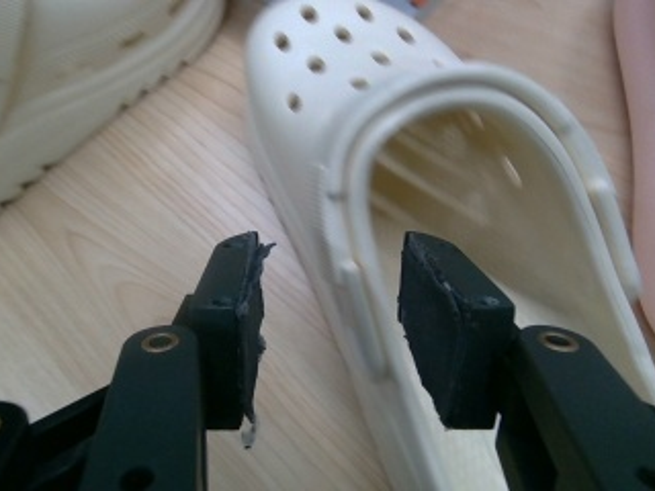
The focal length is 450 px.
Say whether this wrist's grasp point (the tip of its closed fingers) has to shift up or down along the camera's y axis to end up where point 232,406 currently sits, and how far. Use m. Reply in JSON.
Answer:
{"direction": "down", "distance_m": 0.021}

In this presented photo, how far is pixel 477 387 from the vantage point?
76 millimetres

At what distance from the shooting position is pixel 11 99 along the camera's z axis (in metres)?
0.210

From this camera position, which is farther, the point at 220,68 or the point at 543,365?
the point at 220,68

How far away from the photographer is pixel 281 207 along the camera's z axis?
0.221 metres

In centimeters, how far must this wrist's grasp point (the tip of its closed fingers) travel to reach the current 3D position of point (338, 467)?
10.5

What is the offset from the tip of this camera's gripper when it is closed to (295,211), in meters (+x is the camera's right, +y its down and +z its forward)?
(-0.016, -0.022, 0.094)

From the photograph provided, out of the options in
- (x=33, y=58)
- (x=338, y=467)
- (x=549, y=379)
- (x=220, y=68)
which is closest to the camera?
(x=549, y=379)

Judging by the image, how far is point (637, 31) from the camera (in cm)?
23.6

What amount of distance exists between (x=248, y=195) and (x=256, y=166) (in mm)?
16

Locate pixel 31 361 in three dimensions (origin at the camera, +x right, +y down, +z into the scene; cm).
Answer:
(-14.3, 5.6, 20.4)

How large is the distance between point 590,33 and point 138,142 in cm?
27.0

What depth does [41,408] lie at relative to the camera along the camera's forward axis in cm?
19.4

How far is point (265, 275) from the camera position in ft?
0.705

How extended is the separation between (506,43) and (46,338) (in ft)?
0.981

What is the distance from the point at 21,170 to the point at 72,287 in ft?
0.258

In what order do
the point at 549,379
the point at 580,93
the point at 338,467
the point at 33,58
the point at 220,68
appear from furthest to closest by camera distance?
the point at 220,68 > the point at 580,93 > the point at 33,58 > the point at 338,467 > the point at 549,379

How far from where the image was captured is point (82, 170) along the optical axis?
0.250m

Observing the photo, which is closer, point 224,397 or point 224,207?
point 224,397

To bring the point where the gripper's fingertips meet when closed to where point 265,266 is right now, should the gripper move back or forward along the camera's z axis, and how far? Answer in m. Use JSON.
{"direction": "forward", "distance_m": 0.104}

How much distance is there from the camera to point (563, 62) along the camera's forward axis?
258 mm

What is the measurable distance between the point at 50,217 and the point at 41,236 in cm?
1.2

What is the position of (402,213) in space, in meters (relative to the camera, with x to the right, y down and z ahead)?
(0.033, -0.014, 0.206)

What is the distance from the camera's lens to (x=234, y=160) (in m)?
0.246

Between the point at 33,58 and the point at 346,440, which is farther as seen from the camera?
the point at 33,58

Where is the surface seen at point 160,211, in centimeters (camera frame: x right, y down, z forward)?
(-9.0, -1.8, 23.5)

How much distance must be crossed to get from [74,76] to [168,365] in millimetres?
230
